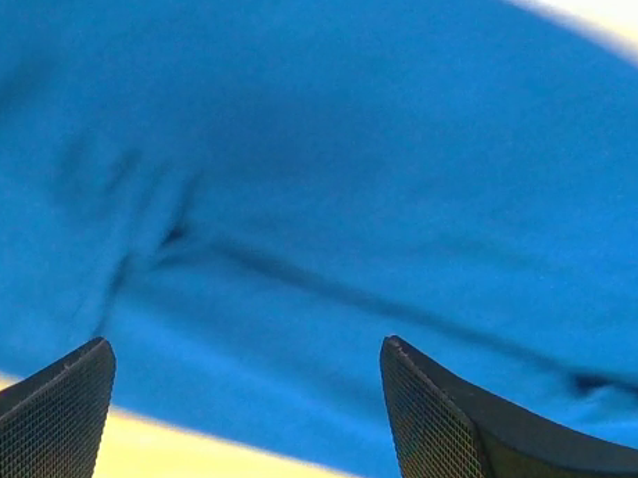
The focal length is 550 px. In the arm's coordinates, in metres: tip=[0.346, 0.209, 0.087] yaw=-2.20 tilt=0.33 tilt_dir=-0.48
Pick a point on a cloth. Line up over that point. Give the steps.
Cloth: at (276, 190)
Spot straight below the gripper: (258, 238)
Error right in the image ≈ 0.007 m
Error up in the image ≈ 0.020 m
Image right, in the arm's axes = (cos(yaw), sin(yaw)) = (cos(-2.20), sin(-2.20)) = (-0.589, -0.808)
Image up, in the arm's axes = (-sin(yaw), cos(yaw)) = (0.808, -0.589)
Move = error right × image right + error up × image up = 0.007 × (-0.589, -0.808) + 0.020 × (0.808, -0.589) = (0.012, -0.017) m
Goal = tip + move = (0.346, 0.209) + (0.012, -0.017) = (0.358, 0.192) m
Distance to move = √(0.012² + (-0.017)²) = 0.021 m
Lined up already (within 0.02 m)? 0.021 ≥ 0.02, so no
